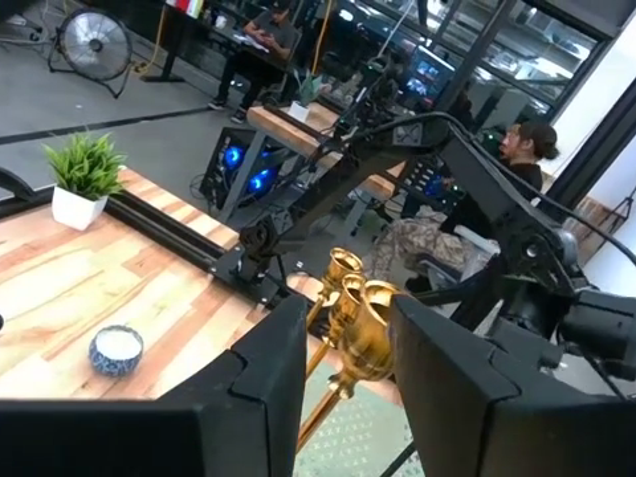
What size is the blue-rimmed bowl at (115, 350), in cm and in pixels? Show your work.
Actual size ≈ 6.6 cm
Opposite edges: (107, 375), (123, 326)
Apparent size = √((123 − 107)² + (375 − 326)²) = 52 px
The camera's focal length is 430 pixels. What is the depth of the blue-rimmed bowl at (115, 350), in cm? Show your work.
Depth = focal length × actual size ÷ apparent size = 430 × 6.6 ÷ 52 = 54.6 cm
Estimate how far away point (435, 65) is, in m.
3.172
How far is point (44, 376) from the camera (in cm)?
51.2
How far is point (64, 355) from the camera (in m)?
0.548
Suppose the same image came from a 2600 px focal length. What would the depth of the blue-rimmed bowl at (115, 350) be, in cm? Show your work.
Depth = focal length × actual size ÷ apparent size = 2600 × 6.6 ÷ 52 = 330.0 cm
